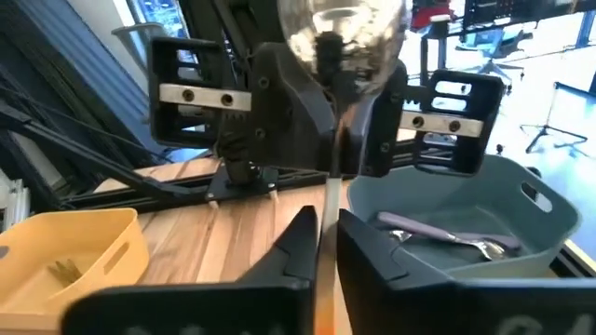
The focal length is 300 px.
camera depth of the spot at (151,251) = 17.8 inches
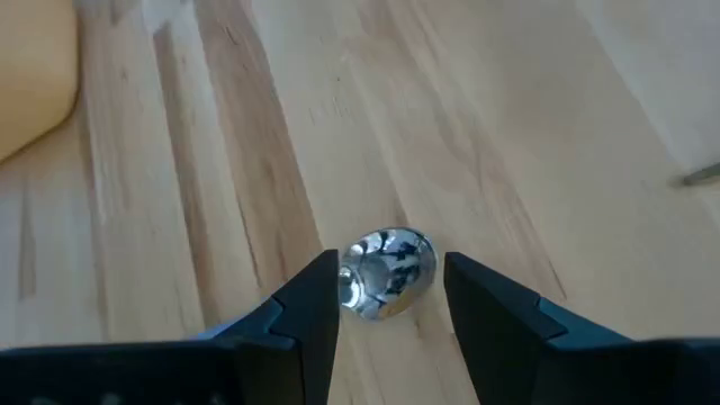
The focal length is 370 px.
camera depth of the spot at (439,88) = 6.1 inches
